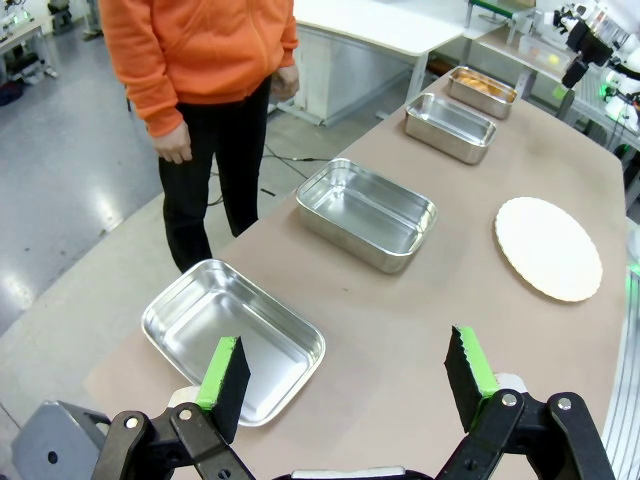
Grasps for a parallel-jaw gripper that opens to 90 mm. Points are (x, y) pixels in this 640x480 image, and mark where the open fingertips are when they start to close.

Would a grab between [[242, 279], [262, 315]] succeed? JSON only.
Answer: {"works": false, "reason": "finger_hits_object"}

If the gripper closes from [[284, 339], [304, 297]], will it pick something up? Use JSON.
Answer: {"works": false, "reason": "off_balance"}

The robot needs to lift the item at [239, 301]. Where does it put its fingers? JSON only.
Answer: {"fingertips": [[186, 393], [203, 375]]}

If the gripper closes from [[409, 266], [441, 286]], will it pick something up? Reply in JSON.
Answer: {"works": false, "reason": "finger_hits_object"}

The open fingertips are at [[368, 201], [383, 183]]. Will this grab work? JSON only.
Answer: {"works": true}

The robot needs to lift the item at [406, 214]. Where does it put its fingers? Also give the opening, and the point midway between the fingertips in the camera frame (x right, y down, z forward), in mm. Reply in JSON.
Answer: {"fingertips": [[401, 241], [430, 260]], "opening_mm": 50, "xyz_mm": [135, 8, 494]}

